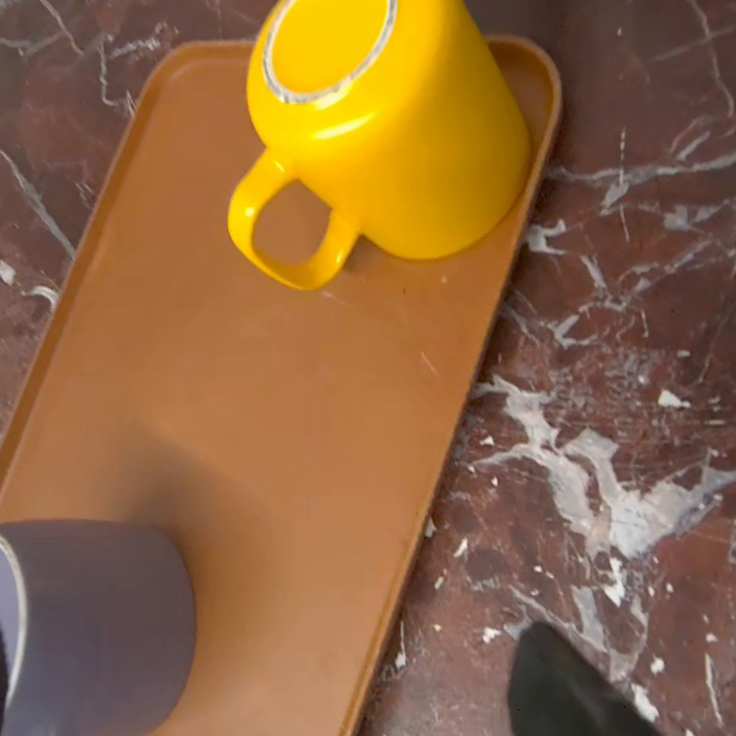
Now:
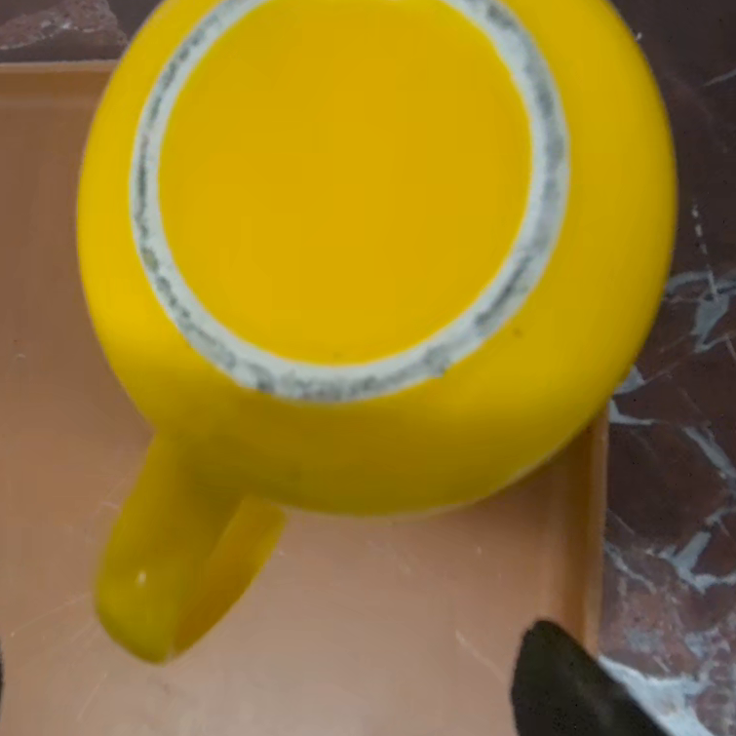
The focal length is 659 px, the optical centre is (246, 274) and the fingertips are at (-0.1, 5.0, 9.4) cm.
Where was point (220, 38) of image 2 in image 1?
out of view
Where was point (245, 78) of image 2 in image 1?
[309, 5]
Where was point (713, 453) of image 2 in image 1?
[593, 272]
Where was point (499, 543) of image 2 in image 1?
[458, 309]
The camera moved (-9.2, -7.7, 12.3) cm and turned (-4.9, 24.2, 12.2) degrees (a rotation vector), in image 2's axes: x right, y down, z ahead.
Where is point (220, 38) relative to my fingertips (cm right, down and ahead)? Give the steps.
Match in image 1: out of view, so can't triangulate
Estimated depth ~ 8.5 cm
Right of the camera ~ -0.3 cm
Down from the camera ~ -2.9 cm
From the fingertips = (right, down, depth) - fingertips = (-0.3, -2.9, 8.5) - (-0.1, 5.0, 9.4) = (-0.2, -7.9, -0.9) cm
Would closing now pinch that exact spot? no
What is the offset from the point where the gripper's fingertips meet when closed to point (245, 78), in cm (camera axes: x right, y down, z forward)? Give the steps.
Match in image 1: (309, 5)
Lens distortion: small
Without the rotation = (309, 5) rotated by (4.9, -24.2, -12.2) degrees = (-53, -62)
Parallax in x = -53 - 245 = -298 px
Pixels from centre = -53 - 246 = -299 px
Depth = (focal length * move right - pixels from centre * move ahead) / parallax = (659 * (-9.2) - (-299) * 12.3) / (-298) = (-6062.8 - (-3677.7)) / (-298) = -2385.1 / (-298) = 8.0 cm
Right of the camera ~ 0.0 cm
Down from the camera ~ -2.2 cm
From the fingertips = (right, down, depth) - fingertips = (0.0, -2.2, 8.0) - (-0.1, 5.0, 9.4) = (0.1, -7.2, -1.4) cm
Would closing now pinch that exact spot? no
